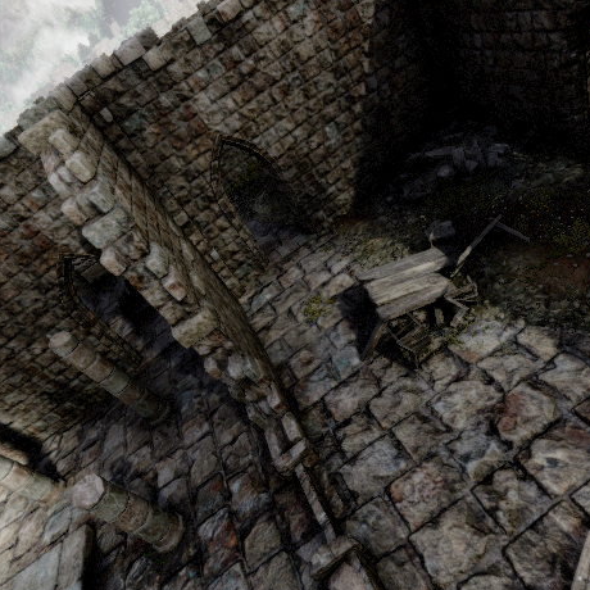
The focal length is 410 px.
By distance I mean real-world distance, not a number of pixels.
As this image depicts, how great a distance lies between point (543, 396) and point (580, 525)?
191 cm

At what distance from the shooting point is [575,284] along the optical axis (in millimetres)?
7409

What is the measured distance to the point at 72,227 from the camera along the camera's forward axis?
11.1 m

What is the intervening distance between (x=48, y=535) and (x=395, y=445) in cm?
891

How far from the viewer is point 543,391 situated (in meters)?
6.45

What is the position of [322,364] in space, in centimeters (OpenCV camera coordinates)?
(67, 162, 951)

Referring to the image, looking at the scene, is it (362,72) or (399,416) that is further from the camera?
(362,72)

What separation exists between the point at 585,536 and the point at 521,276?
4823 mm

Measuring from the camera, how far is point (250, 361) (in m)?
7.97

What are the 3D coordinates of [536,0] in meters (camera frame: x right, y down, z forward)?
(4.96, -6.02, 8.10)

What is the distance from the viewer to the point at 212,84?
10549 millimetres

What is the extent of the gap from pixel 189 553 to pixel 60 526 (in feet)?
14.5

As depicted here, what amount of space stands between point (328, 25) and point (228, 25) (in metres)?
2.62

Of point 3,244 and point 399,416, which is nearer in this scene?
point 399,416

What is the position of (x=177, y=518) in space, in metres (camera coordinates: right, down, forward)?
(-2.30, 4.46, 8.34)

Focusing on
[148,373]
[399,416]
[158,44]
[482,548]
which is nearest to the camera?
[482,548]

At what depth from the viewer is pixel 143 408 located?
34.9 ft

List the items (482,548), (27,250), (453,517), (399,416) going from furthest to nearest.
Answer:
1. (27,250)
2. (399,416)
3. (453,517)
4. (482,548)

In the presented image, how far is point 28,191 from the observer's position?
10.4 metres

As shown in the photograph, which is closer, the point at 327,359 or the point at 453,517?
the point at 453,517

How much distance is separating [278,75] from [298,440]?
9.12m

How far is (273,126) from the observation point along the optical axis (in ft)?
37.7

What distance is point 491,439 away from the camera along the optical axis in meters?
6.38
